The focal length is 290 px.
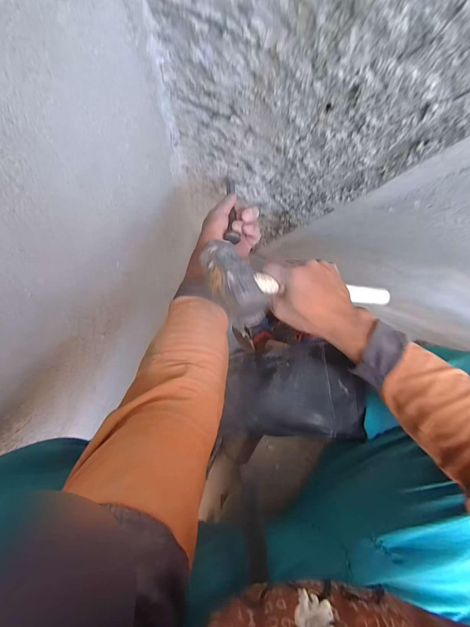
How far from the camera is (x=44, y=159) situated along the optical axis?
0.20m

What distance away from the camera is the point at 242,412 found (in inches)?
16.53

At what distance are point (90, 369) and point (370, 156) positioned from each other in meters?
0.55

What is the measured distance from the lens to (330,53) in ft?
0.71

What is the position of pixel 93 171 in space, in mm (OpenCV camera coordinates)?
(-132, -133, 269)

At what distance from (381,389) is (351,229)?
1.105ft

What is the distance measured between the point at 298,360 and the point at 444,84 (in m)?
0.31

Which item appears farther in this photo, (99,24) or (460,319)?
(460,319)

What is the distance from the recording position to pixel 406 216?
39.8 cm

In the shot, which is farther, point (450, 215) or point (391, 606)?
point (450, 215)

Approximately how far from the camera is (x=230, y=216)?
460 millimetres

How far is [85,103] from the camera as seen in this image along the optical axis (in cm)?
22.1

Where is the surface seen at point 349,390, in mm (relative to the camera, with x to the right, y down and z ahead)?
(151, 102, 380)

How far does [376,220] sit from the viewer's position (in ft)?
1.48

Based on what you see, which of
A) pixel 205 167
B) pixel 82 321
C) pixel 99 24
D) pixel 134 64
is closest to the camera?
pixel 99 24

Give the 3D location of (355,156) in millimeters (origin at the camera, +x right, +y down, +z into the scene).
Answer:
(138, -178, 328)

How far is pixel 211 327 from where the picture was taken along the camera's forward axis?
333 millimetres

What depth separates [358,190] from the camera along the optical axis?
1.280ft

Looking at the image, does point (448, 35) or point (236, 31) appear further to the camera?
point (236, 31)

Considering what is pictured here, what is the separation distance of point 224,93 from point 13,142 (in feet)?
0.80

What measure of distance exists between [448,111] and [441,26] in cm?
6.8

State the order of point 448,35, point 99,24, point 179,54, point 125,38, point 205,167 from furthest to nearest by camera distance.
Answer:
point 205,167, point 179,54, point 125,38, point 99,24, point 448,35

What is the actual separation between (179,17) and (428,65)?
209 mm
